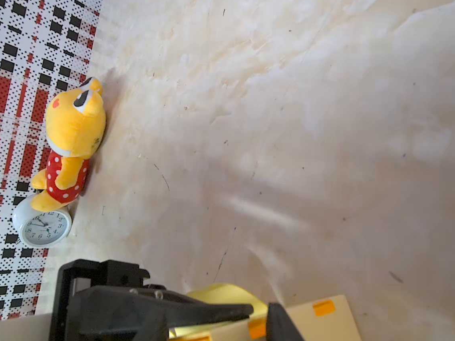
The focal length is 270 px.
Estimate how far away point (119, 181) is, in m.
0.38
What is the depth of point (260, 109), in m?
0.21
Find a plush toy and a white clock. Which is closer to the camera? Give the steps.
Plush toy: pixel (74, 117), depth ≈ 38.8 cm
White clock: pixel (42, 227), depth ≈ 47.3 cm
Compare the depths: 38.8 < 47.3
Closer to the camera: plush toy
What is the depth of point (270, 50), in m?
0.21
